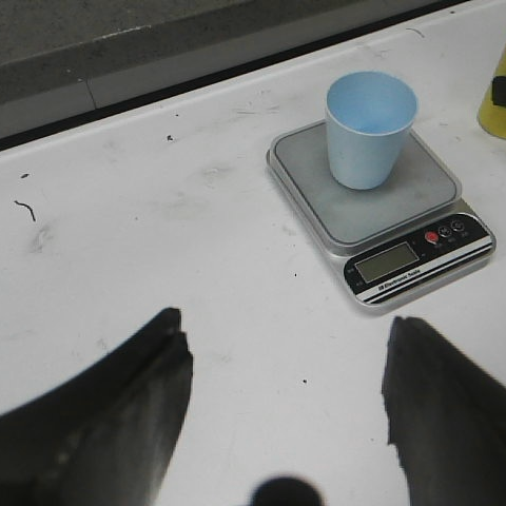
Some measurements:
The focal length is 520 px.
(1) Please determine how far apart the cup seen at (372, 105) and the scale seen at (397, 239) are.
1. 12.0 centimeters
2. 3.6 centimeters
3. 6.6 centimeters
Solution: 1
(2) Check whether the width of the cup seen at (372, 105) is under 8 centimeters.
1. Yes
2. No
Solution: 1
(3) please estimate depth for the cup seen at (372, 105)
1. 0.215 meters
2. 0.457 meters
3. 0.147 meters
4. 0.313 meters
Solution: 2
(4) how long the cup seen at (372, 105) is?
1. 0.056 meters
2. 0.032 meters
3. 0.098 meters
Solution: 3
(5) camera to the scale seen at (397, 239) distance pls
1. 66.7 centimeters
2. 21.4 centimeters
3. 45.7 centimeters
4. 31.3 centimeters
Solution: 3
